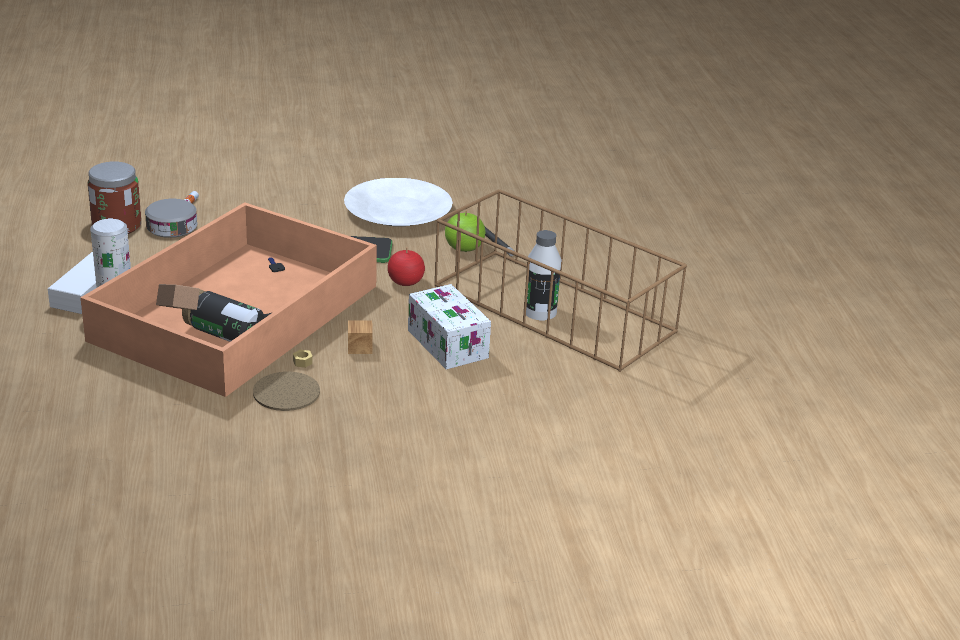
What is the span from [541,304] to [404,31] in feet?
4.321

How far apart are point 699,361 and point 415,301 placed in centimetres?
43.3

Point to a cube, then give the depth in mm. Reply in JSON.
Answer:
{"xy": [360, 337], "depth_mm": 2076}

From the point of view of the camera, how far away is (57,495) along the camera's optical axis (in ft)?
5.816

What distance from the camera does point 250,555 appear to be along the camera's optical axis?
169.3 cm

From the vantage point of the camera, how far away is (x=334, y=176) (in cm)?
260.7

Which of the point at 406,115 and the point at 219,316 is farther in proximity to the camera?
the point at 406,115

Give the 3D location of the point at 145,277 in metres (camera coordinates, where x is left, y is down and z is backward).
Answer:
(0.507, -0.064, -2.149)

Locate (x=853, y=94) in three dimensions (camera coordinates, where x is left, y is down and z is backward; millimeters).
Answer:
(-815, -492, -3092)

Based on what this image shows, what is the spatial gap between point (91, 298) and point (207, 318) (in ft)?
0.547

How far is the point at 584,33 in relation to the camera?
10.981ft

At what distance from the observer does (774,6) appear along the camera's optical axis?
3592mm

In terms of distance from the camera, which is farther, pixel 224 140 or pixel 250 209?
pixel 224 140

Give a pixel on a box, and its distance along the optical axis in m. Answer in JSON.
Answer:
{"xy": [449, 326], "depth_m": 2.043}

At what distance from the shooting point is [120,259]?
2120 millimetres

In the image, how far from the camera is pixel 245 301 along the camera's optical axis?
86.54 inches

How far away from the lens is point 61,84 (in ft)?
9.585

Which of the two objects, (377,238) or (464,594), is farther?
(377,238)

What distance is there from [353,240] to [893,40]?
1.764 m
